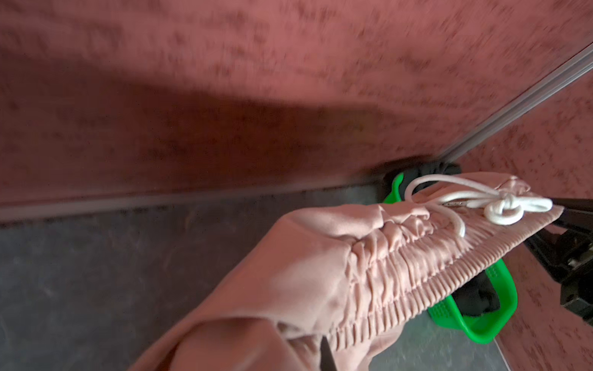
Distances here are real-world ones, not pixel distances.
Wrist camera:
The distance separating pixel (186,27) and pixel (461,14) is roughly 32.4 cm.
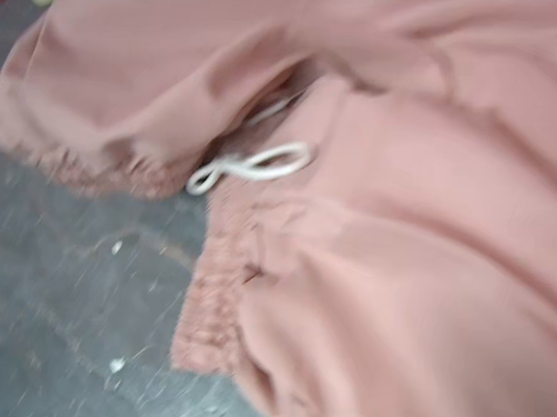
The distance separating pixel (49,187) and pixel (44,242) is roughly 4.7 cm.
